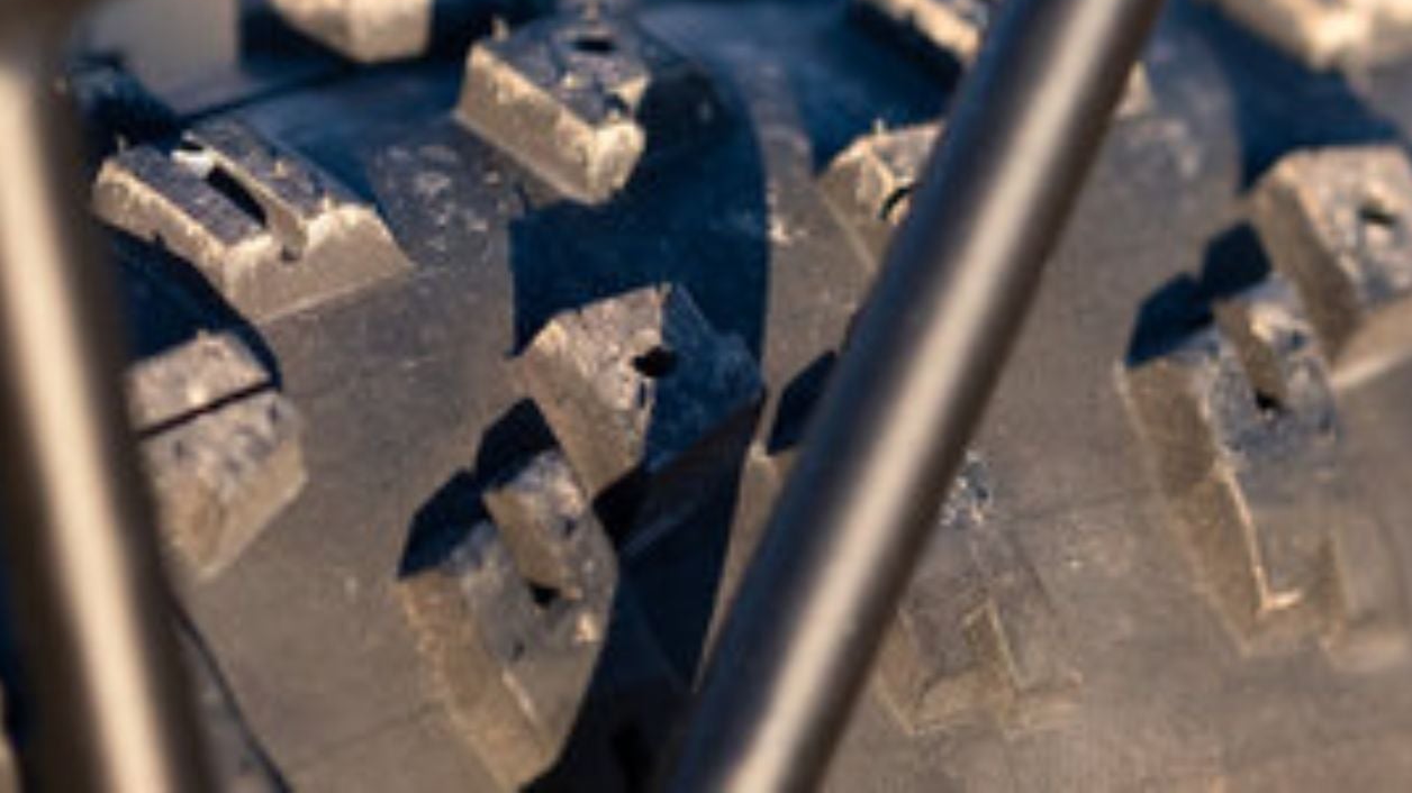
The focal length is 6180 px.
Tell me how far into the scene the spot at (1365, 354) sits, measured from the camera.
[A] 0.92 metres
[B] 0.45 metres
[B] 0.45 metres
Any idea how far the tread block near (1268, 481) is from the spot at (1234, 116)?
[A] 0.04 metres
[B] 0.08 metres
[A] 0.04 metres
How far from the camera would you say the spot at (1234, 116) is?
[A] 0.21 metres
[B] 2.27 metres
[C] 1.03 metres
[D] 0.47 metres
[D] 0.47 metres
